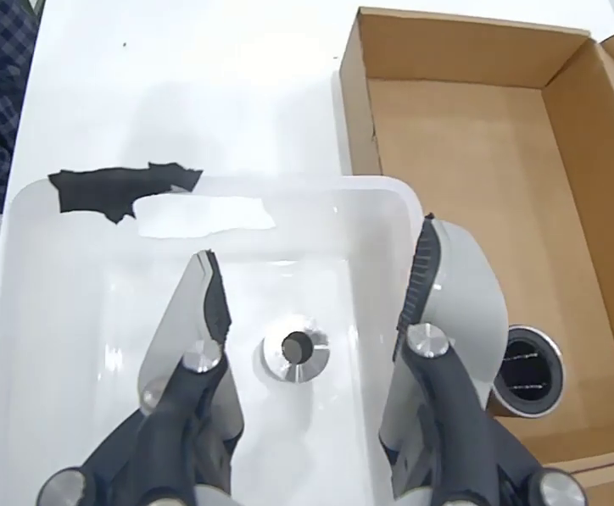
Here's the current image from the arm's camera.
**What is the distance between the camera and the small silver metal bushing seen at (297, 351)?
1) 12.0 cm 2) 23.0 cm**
2)

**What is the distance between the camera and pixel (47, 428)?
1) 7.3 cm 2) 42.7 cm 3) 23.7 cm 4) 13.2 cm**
3)

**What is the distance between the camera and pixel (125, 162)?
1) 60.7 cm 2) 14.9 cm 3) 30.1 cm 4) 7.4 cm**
3)

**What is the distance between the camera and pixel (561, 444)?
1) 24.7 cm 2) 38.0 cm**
1)

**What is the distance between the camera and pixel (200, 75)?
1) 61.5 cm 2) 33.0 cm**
2)

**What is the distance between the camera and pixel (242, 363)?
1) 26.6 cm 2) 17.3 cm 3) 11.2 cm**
1)

